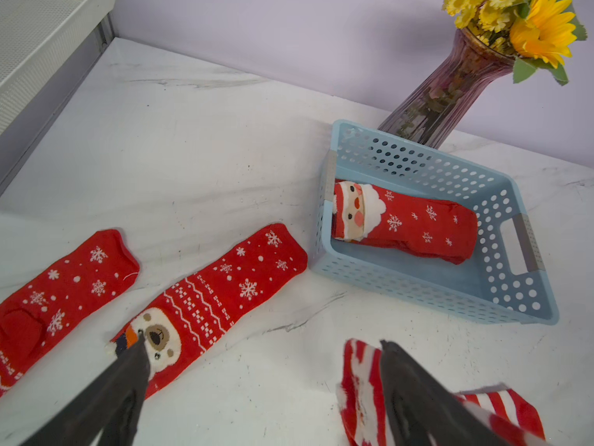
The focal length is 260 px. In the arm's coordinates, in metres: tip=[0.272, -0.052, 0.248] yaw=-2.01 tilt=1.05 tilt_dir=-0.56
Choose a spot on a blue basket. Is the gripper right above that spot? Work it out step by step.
Blue basket: at (397, 160)
Where the gripper would land: (224, 378)
Error right in the picture ≈ 0.247 m
Error up in the picture ≈ 0.282 m
Picture right, in the arm's axes = (cos(yaw), sin(yaw)) = (cos(-2.01), sin(-2.01)) = (-0.425, -0.905)
Picture up, in the arm's axes = (-sin(yaw), cos(yaw)) = (0.905, -0.425)
Move = error right × picture right + error up × picture up = 0.247 × (-0.425, -0.905) + 0.282 × (0.905, -0.425) = (0.150, -0.343) m
New position = tip + move = (0.272, -0.052) + (0.150, -0.343) = (0.422, -0.395) m
Distance to move = √(0.150² + (-0.343)²) = 0.374 m
Lined up (within 0.02 m)? 0.374 ≥ 0.02, so no
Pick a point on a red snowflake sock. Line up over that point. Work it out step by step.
Red snowflake sock: at (379, 217)
Where the gripper would land: (224, 378)
Error right in the picture ≈ 0.196 m
Error up in the picture ≈ 0.182 m
Picture right, in the arm's axes = (cos(yaw), sin(yaw)) = (cos(-2.01), sin(-2.01)) = (-0.425, -0.905)
Picture up, in the arm's axes = (-sin(yaw), cos(yaw)) = (0.905, -0.425)
Move = error right × picture right + error up × picture up = 0.196 × (-0.425, -0.905) + 0.182 × (0.905, -0.425) = (0.081, -0.255) m
New position = tip + move = (0.272, -0.052) + (0.081, -0.255) = (0.353, -0.307) m
Distance to move = √(0.081² + (-0.255)²) = 0.268 m
Lined up before the move (within 0.02 m)? 0.268 ≥ 0.02, so no
